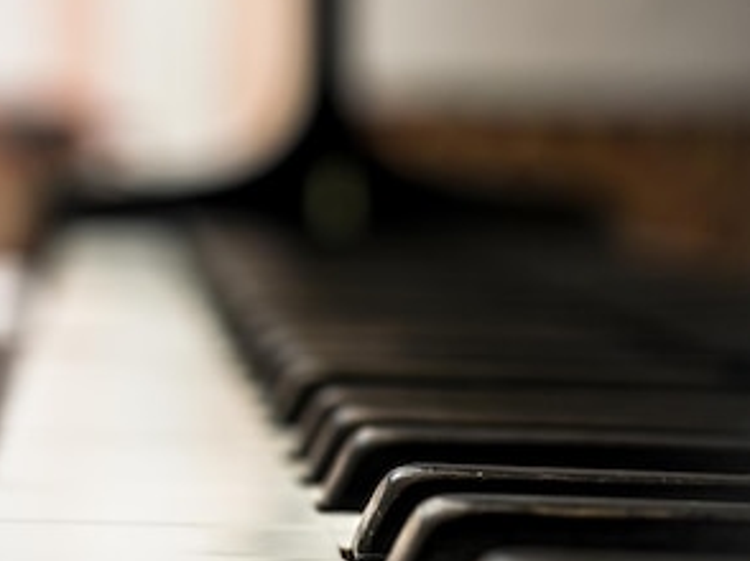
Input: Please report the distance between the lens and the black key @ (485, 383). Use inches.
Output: 20.1 inches
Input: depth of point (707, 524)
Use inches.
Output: 15.4 inches
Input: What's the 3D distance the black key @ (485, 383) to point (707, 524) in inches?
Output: 4.7 inches
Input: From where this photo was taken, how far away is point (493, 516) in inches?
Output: 15.2 inches
